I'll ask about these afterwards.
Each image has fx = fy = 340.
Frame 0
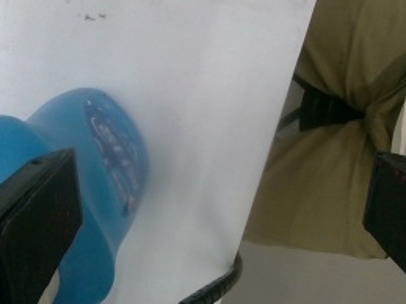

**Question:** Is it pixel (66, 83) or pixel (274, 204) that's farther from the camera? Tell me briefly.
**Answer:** Pixel (274, 204) is more distant.

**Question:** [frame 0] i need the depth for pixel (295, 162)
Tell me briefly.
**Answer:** Depth: 416 millimetres.

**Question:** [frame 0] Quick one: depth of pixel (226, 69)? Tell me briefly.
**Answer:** Close to 257 millimetres.

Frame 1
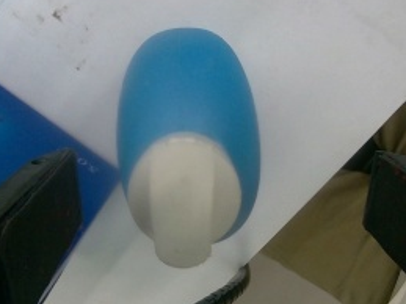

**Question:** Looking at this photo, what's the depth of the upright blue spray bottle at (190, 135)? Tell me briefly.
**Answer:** Estimated at 97 millimetres.

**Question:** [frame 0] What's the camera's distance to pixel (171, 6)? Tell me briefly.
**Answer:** Pixel (171, 6) sits about 243 millimetres away.

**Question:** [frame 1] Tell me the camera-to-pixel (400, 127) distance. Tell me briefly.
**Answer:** Looks like 410 millimetres.

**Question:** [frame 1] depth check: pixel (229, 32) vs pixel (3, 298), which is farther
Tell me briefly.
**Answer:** Pixel (229, 32) is further.

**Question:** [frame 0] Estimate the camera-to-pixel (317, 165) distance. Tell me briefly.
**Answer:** It's 409 millimetres away.

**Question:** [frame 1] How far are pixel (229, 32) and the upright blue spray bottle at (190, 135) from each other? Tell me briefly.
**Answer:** Close to 179 millimetres.

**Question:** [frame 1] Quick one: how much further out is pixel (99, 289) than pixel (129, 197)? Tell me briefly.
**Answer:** Roughly 218 millimetres.

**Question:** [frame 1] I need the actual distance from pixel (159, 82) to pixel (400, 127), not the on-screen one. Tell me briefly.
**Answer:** Somewhere around 390 millimetres.

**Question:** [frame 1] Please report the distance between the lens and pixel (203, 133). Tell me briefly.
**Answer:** 100 millimetres.

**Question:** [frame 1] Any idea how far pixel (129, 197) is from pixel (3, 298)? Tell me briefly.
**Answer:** Around 39 millimetres.

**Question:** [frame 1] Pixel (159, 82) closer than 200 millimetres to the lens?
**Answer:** yep

